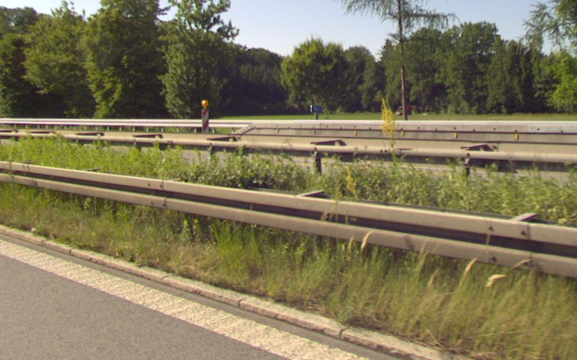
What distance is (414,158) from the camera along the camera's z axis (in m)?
6.09

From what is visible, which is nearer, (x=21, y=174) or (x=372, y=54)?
(x=21, y=174)

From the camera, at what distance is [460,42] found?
2381cm

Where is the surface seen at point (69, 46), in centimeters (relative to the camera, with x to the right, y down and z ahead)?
(-1613, -962, 4661)

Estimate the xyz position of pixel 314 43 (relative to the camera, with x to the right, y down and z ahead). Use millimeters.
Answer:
(1210, -6284, 29087)

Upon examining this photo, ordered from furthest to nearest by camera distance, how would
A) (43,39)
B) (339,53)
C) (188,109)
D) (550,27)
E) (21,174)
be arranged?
(43,39)
(188,109)
(339,53)
(550,27)
(21,174)

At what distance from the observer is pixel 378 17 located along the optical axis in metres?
23.8

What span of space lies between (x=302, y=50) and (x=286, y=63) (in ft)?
4.38

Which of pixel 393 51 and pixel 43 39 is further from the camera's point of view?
pixel 43 39

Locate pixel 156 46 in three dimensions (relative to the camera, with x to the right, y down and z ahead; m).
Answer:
(-7.72, -7.64, 36.71)

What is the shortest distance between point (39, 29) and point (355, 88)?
1089 inches

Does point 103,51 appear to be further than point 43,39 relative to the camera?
No

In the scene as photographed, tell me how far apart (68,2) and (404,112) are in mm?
32030

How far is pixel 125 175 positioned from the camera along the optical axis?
8094 mm

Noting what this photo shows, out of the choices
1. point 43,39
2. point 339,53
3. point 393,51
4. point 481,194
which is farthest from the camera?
point 43,39

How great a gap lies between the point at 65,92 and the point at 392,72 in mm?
30779

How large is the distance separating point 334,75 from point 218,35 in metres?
7.83

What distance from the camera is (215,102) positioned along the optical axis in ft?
111

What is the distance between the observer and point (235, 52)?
34.1 metres

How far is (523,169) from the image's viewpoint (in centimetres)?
591

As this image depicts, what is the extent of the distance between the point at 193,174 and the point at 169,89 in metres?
24.8

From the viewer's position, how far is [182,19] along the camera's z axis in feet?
108

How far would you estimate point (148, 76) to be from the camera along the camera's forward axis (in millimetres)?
36779
